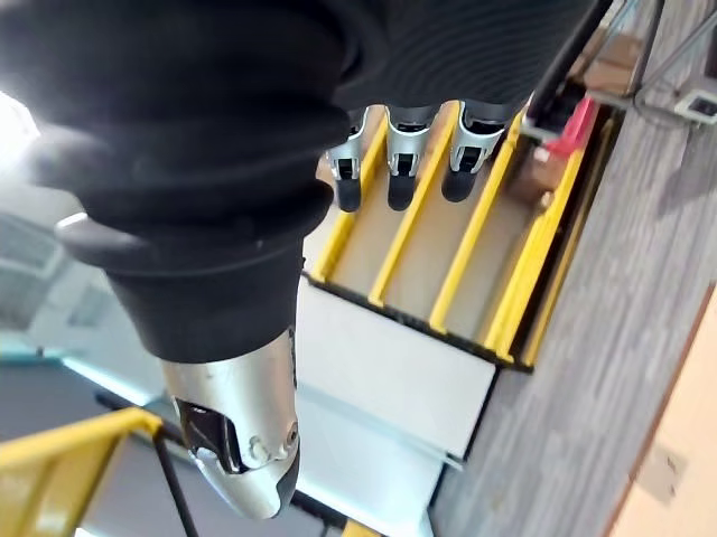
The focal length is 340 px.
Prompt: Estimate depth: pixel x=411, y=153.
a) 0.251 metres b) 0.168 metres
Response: b

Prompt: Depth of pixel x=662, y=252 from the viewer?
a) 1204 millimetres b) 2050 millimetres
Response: a

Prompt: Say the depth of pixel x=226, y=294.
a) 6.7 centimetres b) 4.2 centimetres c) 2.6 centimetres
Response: a

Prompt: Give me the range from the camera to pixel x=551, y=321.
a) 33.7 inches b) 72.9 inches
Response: b

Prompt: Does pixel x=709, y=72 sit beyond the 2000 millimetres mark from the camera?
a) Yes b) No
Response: b

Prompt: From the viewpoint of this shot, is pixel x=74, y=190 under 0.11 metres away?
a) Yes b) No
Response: a

